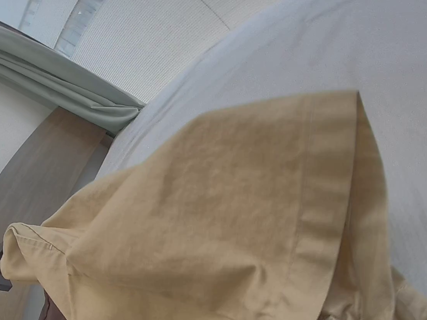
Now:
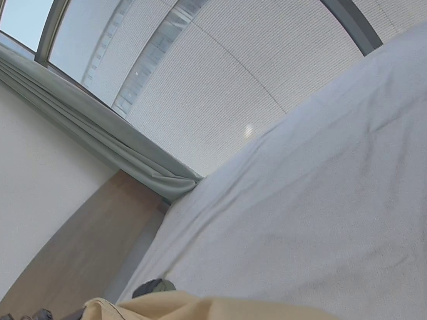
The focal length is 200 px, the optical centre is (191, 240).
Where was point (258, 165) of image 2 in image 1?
[196, 75]
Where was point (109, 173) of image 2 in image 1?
[46, 112]
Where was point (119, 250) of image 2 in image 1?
[64, 189]
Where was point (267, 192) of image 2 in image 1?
[198, 91]
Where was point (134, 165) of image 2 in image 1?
[72, 98]
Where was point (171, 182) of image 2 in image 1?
[113, 112]
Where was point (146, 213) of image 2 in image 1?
[89, 148]
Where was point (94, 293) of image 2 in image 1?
hidden
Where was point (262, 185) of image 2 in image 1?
[195, 88]
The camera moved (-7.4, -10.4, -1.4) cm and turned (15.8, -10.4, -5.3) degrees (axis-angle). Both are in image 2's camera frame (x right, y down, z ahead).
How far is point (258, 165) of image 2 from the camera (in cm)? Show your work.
Same point in image 1: (196, 75)
Lens distortion: too large to triangulate
Estimated depth: about 68.0 cm
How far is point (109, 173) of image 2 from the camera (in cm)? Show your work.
Same point in image 1: (46, 112)
Lens distortion: too large to triangulate
Estimated depth: about 136.1 cm
